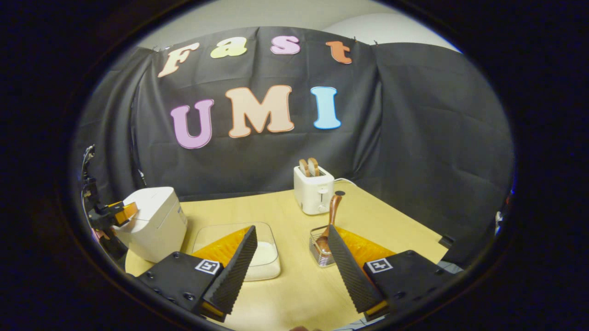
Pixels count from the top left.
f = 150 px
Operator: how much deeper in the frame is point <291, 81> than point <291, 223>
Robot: About 0.082 m
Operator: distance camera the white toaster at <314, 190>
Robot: About 0.242 m
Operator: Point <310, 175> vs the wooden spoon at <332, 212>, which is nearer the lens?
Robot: The wooden spoon at <332, 212>
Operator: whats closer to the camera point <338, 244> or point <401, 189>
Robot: Point <338, 244>
